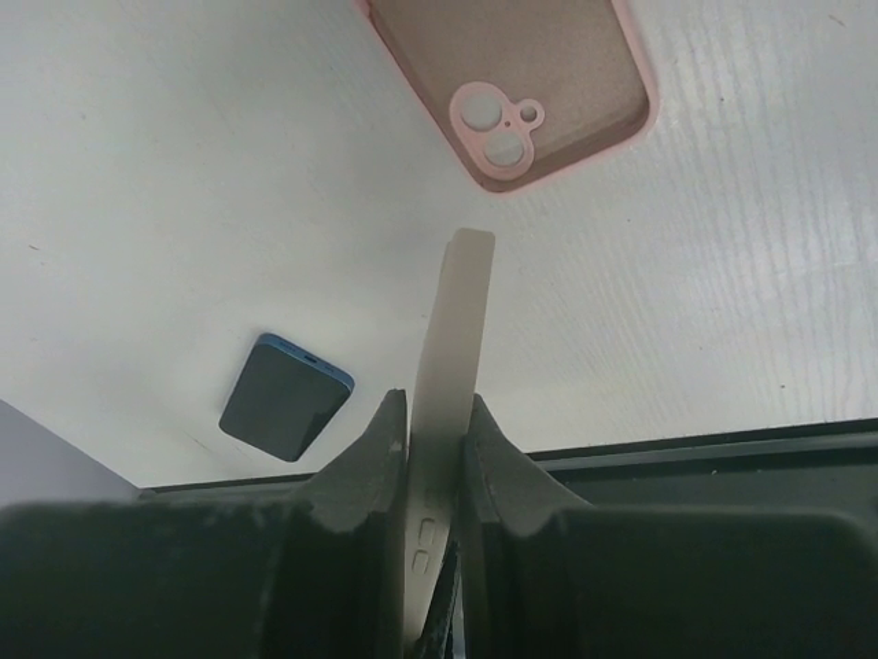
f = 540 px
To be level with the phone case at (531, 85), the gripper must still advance 10.8 centimeters.
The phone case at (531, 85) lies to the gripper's right.
